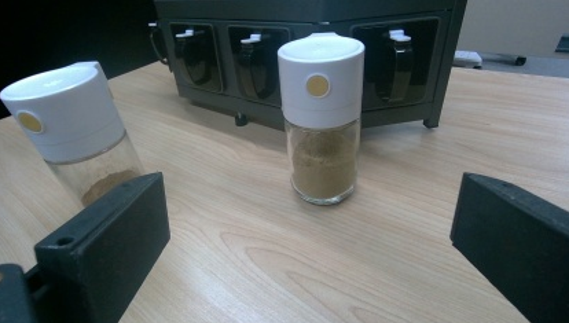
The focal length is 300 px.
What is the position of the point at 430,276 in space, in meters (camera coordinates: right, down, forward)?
(0.098, 0.078, 0.200)

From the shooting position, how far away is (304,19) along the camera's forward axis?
27.4 centimetres

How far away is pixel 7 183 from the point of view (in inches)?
13.35

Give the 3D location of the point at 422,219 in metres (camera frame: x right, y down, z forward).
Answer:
(0.112, 0.047, 0.242)

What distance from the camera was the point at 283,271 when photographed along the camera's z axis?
213 mm

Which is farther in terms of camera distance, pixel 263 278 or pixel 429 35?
pixel 429 35

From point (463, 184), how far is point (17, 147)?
53.2 centimetres

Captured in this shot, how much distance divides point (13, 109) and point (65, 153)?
1.51 inches

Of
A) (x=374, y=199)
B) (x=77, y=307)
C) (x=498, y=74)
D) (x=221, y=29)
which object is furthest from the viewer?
(x=498, y=74)

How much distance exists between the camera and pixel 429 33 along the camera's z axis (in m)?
0.282

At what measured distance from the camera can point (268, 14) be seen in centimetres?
29.4

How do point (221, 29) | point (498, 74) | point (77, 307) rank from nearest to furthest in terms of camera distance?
point (77, 307) < point (221, 29) < point (498, 74)

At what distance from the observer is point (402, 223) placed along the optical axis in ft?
0.789

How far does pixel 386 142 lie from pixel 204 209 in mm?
212

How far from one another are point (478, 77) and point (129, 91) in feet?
1.980

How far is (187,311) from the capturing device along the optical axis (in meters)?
0.194

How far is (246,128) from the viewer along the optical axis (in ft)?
1.299

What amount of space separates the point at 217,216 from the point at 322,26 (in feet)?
0.634

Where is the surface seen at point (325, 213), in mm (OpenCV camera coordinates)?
(35, 45, 256)

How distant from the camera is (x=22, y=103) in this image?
0.598 feet

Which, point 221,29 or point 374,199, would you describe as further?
point 221,29

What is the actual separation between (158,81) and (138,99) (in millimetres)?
88

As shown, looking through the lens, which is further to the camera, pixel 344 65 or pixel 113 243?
pixel 344 65
